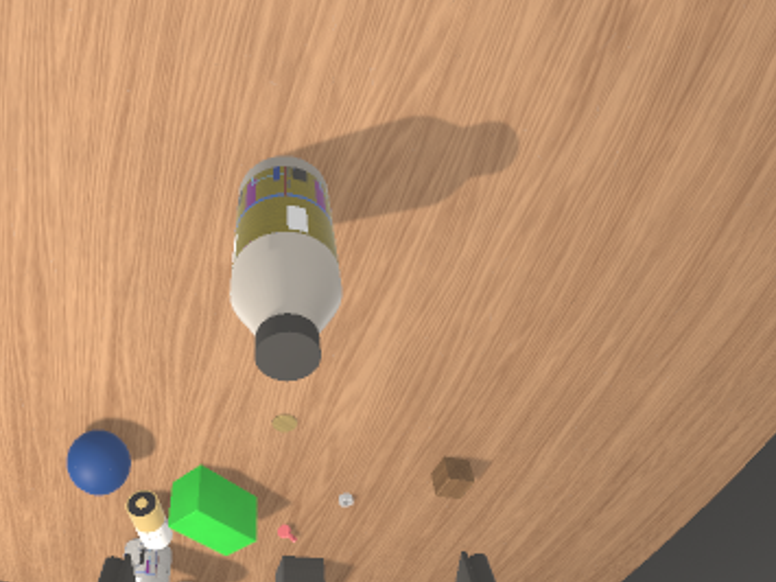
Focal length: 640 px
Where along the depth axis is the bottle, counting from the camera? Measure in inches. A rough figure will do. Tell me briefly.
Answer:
Around 12 inches.
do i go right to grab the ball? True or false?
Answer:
false
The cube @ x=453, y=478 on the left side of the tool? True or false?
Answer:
false
